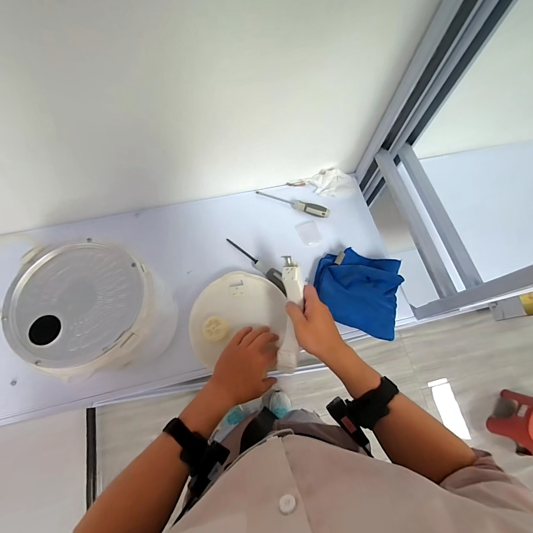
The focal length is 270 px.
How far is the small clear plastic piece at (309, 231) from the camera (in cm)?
66.4
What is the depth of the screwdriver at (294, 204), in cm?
67.6
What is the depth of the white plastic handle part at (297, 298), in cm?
48.2
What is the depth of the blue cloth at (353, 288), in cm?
58.9
